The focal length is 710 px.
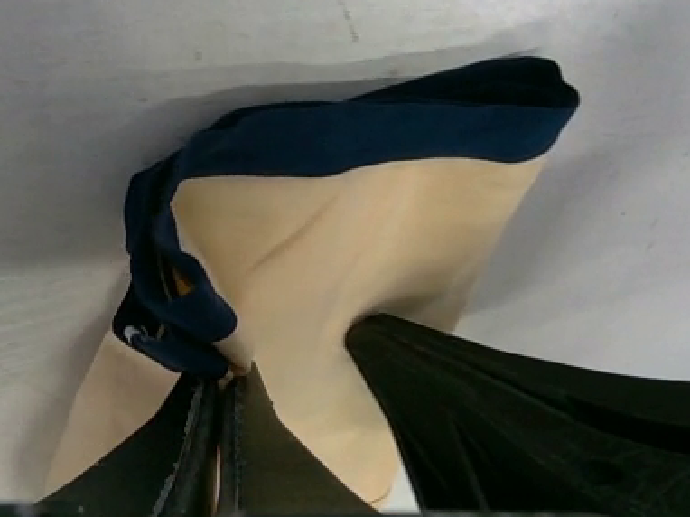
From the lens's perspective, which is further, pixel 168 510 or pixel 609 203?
pixel 609 203

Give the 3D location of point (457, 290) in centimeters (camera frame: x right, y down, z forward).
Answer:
(3.4, 1.0, 22.6)

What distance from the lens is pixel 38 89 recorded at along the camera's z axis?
0.117 m

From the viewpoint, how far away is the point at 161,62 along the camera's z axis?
127 millimetres

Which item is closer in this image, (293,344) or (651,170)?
(293,344)

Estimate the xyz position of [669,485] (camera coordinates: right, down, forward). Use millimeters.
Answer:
(67, 48, 156)

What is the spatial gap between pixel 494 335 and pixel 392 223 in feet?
0.373

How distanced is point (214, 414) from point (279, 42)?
72 mm

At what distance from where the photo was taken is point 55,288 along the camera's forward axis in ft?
0.485

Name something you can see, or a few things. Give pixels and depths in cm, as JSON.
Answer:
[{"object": "cloth", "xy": [338, 243], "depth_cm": 18.1}]

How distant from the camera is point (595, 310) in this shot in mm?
321

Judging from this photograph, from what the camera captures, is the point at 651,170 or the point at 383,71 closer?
the point at 383,71

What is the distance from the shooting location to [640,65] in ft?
0.690

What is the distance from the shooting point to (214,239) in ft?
0.510

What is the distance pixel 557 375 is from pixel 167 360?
10.3 centimetres

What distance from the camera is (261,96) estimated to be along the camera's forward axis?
0.144 metres

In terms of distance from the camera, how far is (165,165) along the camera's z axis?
13.9cm

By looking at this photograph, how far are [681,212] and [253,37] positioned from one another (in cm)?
22.1
